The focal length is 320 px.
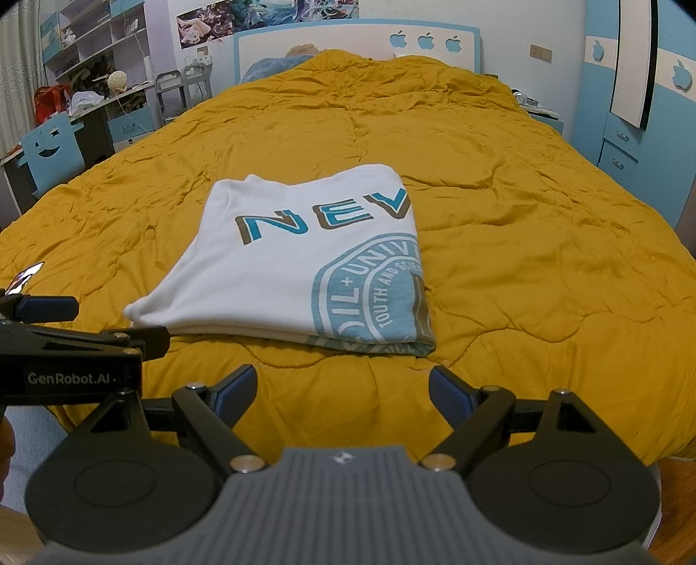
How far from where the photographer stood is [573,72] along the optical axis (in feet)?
4.626

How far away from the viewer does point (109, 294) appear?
28.2 cm

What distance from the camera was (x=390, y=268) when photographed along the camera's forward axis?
10.41 inches

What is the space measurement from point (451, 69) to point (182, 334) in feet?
5.585

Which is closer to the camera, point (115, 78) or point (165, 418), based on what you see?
point (165, 418)

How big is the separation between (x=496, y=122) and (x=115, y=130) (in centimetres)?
237.0

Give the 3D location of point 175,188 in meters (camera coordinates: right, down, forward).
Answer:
(-0.325, -0.204, 0.550)

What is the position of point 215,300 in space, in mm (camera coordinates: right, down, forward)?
(-101, 6, 247)

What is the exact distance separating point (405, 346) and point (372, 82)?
1478mm

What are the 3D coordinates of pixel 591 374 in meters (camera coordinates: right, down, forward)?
(0.180, 0.059, 0.180)

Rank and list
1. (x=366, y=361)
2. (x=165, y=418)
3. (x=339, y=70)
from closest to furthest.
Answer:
(x=165, y=418) < (x=366, y=361) < (x=339, y=70)

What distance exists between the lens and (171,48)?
163.9 centimetres

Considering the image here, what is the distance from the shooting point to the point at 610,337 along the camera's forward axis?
0.201 m

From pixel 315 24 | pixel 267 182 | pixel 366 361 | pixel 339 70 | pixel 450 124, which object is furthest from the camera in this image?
pixel 315 24

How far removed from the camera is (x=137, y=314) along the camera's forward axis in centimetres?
23.6

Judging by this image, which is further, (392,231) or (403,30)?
(403,30)

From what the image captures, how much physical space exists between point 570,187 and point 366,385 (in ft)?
1.820

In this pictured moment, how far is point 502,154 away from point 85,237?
0.817 m

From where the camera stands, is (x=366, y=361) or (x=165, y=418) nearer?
(x=165, y=418)

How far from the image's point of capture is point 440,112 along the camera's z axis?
0.908 m

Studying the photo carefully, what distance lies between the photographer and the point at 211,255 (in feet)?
0.972

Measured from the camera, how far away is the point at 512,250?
1.030 feet

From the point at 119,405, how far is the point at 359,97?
145.4cm
